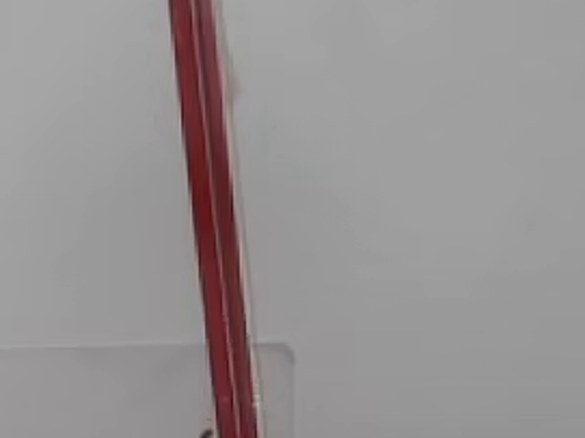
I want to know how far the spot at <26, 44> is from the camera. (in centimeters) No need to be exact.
Close to 25 centimeters.

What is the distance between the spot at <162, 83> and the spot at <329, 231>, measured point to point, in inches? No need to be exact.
I'd say 2 inches.

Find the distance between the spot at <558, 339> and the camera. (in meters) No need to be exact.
0.28 meters.

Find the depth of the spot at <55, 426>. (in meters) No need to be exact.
I'd say 0.27 meters.

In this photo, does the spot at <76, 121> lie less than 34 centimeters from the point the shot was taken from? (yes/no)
Yes

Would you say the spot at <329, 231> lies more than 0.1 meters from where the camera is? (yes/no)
Yes

